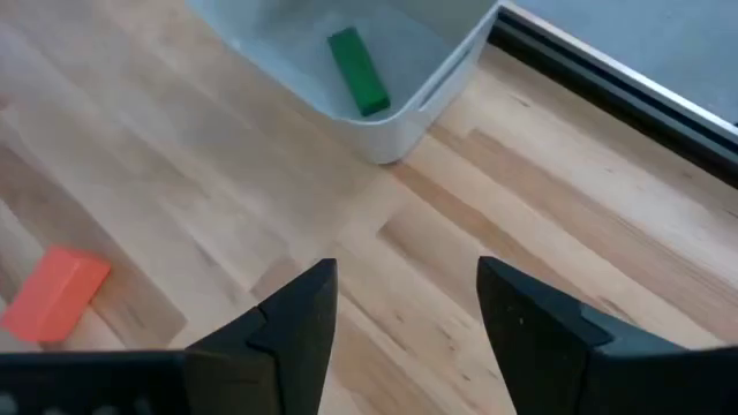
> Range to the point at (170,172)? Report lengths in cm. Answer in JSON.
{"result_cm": 30.7}
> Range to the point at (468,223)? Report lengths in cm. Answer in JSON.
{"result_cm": 27.4}
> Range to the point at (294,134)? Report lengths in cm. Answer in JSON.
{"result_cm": 30.7}
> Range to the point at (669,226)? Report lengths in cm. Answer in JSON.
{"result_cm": 26.2}
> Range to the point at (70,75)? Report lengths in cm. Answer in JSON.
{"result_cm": 34.4}
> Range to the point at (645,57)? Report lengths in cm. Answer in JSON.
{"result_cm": 29.1}
